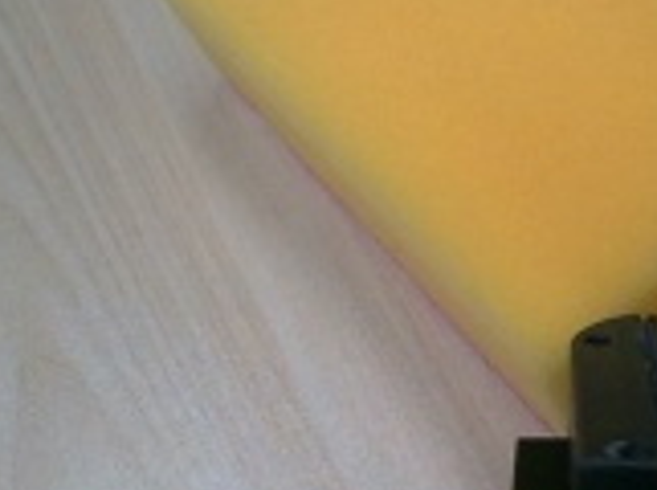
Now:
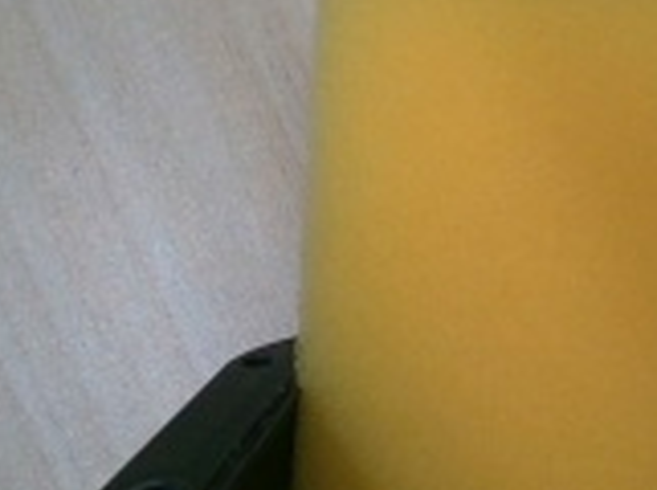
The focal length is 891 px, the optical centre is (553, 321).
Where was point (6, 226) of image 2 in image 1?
[33, 22]
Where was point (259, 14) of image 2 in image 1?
out of view
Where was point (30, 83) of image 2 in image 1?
out of view
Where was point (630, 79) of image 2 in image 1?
out of view
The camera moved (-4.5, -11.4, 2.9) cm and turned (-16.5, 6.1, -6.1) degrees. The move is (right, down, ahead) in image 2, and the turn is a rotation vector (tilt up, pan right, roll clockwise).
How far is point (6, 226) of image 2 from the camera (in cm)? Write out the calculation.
Same point in image 1: (33, 22)
Lens distortion: small
Corrected for the turn = (33, 22) rotated by (16.5, -6.1, 6.1) degrees = (-153, -424)
Parallax in y = -424 - 226 = -650 px
Pixels from centre = -424 - 321 = -745 px
Depth = (focal length * move down - pixels from centre * move ahead) / parallax = (891 * (-11.4) - (-745) * 2.9) / (-650) = (-10157.4 - (-2160.5)) / (-650) = -7996.9 / (-650) = 12.3 cm
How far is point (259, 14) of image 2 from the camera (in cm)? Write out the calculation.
Same point in image 1: out of view, so can't triangulate
Estimated depth ~ 12.5 cm
